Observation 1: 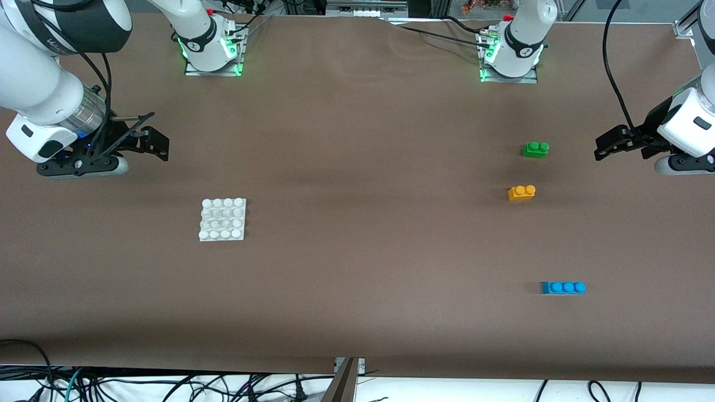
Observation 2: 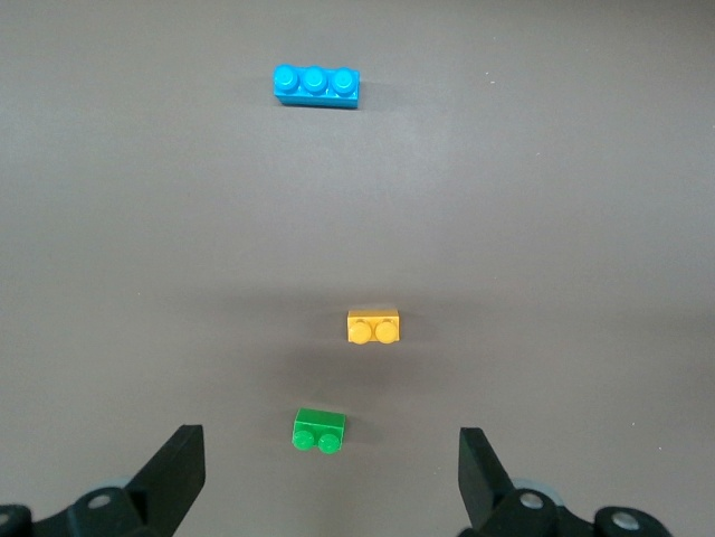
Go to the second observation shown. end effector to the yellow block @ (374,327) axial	35.9 cm
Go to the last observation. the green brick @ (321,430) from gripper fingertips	39.2 cm
